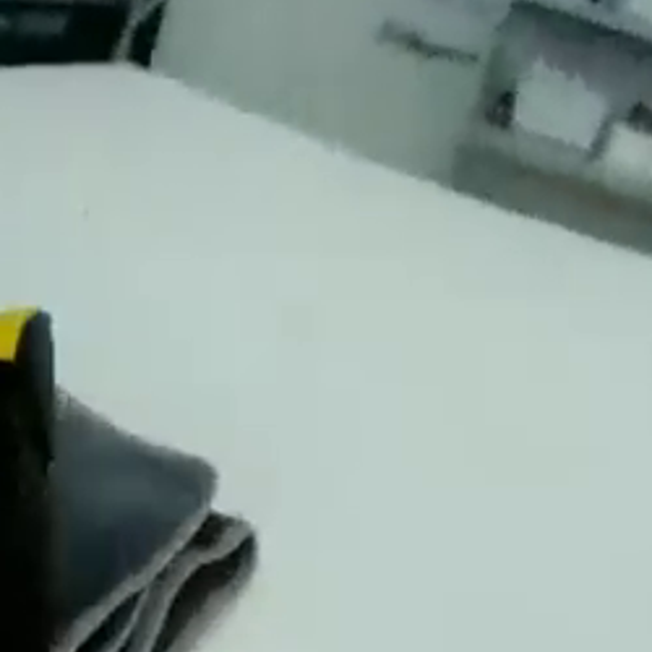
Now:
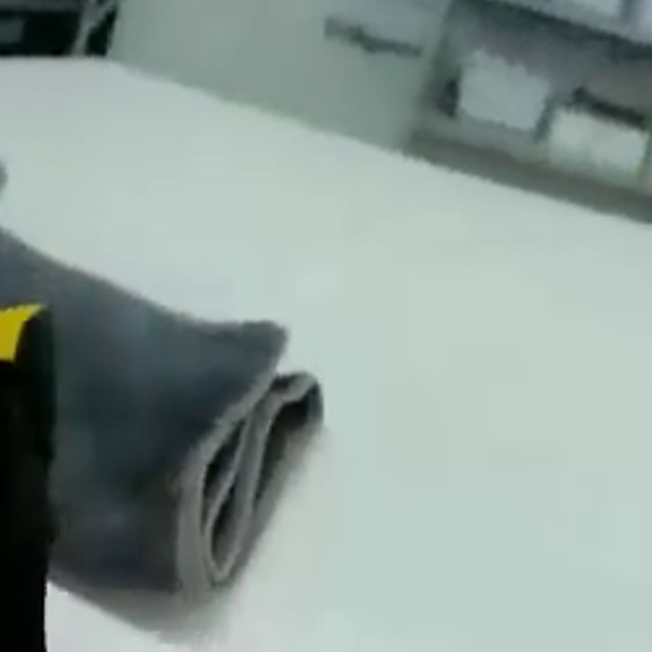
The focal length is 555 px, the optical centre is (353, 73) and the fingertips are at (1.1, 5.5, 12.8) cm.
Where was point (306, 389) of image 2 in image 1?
[236, 544]
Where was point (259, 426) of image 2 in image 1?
[163, 592]
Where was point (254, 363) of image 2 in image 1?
[180, 506]
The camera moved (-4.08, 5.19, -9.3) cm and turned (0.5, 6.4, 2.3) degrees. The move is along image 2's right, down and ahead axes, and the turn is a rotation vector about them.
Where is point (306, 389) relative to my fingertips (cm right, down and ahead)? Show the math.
Same point in image 1: (236, 544)
Lens distortion: too large to triangulate
Estimated depth ≈ 27.1 cm
Right of the camera ≈ -2.6 cm
Down from the camera ≈ 17.5 cm
From the fingertips = (right, down, depth) - fingertips = (-2.6, 17.5, 27.1) - (1.1, 5.5, 12.8) = (-3.7, 12.0, 14.3) cm
Between the fingers? no
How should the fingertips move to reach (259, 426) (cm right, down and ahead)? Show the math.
Same point in image 1: (163, 592)
Lens distortion: too large to triangulate
Estimated depth ≈ 22.4 cm
Right of the camera ≈ -4.5 cm
Down from the camera ≈ 16.9 cm
From the fingertips = (right, down, depth) - fingertips = (-4.5, 16.9, 22.4) - (1.1, 5.5, 12.8) = (-5.6, 11.4, 9.6) cm
Between the fingers? no
